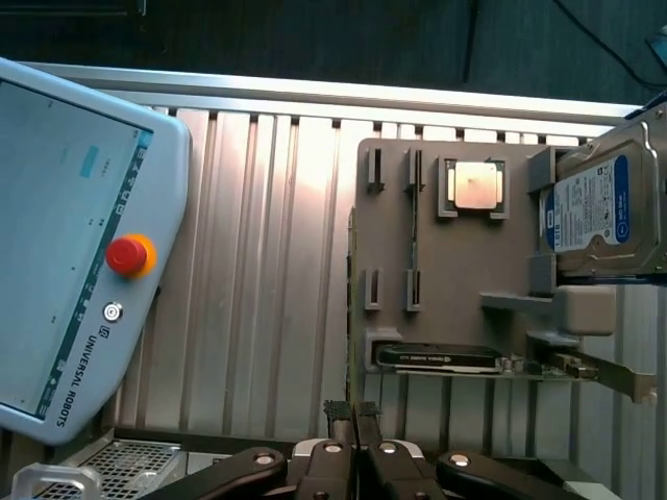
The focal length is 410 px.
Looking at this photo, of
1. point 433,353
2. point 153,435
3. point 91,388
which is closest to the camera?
point 433,353

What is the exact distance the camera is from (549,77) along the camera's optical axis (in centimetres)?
130.4

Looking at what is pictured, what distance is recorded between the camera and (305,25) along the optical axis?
1304 mm

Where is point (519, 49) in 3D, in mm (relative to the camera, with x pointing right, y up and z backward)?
(604, 664, -1312)

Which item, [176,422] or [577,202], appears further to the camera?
[176,422]

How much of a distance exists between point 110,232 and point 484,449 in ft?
1.264

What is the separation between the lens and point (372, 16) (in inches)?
51.62

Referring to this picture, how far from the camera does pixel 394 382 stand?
37.9 cm

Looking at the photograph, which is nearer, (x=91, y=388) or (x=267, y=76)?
(x=91, y=388)

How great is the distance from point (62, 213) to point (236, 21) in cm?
118.7

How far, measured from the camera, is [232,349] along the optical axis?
0.378 metres

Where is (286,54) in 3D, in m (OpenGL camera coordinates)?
(-0.147, 0.634, -1.293)

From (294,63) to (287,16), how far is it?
0.535 feet

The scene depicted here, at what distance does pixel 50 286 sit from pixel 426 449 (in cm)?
36.4

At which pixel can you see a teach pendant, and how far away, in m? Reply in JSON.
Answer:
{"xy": [74, 241], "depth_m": 0.354}

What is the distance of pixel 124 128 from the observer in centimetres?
35.7

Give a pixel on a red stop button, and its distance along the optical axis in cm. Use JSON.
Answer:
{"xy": [127, 252], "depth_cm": 32.6}

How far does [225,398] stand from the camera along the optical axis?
374 mm

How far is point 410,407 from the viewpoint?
1.231 ft
